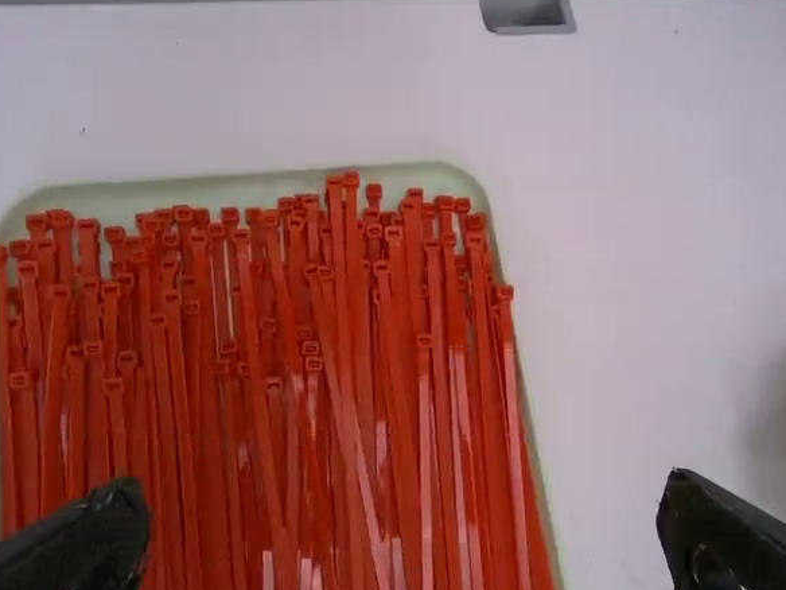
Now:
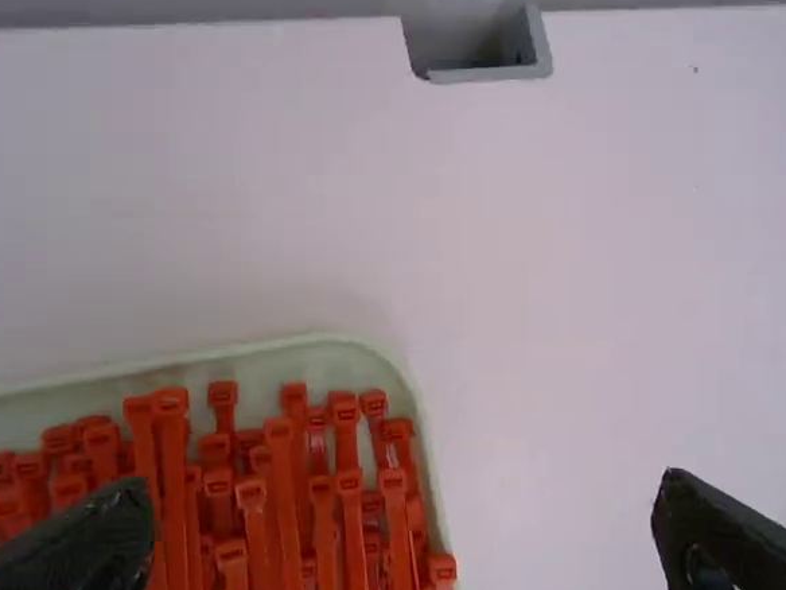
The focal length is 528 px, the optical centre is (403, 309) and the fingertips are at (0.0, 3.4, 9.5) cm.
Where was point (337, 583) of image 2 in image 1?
[440, 298]
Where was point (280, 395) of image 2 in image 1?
[407, 194]
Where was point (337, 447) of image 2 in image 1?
[440, 224]
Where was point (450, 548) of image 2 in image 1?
[509, 283]
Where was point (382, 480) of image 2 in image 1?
[468, 239]
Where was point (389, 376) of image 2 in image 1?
[473, 191]
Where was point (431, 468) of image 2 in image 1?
[497, 241]
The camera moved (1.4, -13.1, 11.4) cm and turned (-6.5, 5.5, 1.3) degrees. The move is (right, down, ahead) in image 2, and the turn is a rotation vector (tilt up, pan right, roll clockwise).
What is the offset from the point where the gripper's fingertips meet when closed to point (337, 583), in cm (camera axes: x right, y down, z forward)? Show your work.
Same point in image 1: (440, 298)
Lens distortion: small
Without the rotation = (440, 298) rotated by (6.5, -5.5, -1.3) degrees = (388, 237)
Disparity in y = 237 - 583 = -346 px
Pixels from centre = 237 - 309 = -72 px
Depth = (focal length · move down - pixels from centre · move ahead) / disparity = (528 · (-13.1) - (-72) · 11.4) / (-346) = (-6916.8 - (-820.8)) / (-346) = -6096 / (-346) = 17.6 cm
Right of the camera = (x - centre x) · depth / focal length = (337 - 403) · 17.6 / 528 = -2.2 cm
Down from the camera = (y - centre y) · depth / focal length = (583 - 309) · 17.6 / 528 = 9.1 cm
Offset = (right, down, depth) - fingertips = (-2.2, 9.1, 17.6) - (0.0, 3.4, 9.5) = (-2.2, 5.7, 8.1) cm
Would the fingertips close on that exact spot? no
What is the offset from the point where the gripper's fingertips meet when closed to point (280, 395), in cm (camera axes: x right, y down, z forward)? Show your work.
Same point in image 1: (407, 194)
Lens distortion: small
Without the rotation = (407, 194) rotated by (6.5, -5.5, -1.3) degrees = (352, 129)
Disparity in y = 129 - 395 = -266 px
Pixels from centre = 129 - 309 = -180 px
Depth = (focal length · move down - pixels from centre · move ahead) / disparity = (528 · (-13.1) - (-180) · 11.4) / (-266) = (-6916.8 - (-2052)) / (-266) = -4864.8 / (-266) = 18.3 cm
Right of the camera = (x - centre x) · depth / focal length = (280 - 403) · 18.3 / 528 = -4.3 cm
Down from the camera = (y - centre y) · depth / focal length = (395 - 309) · 18.3 / 528 = 3.0 cm
Offset = (right, down, depth) - fingertips = (-4.3, 3.0, 18.3) - (0.0, 3.4, 9.5) = (-4.3, -0.4, 8.8) cm
Would the fingertips close on that exact spot? no
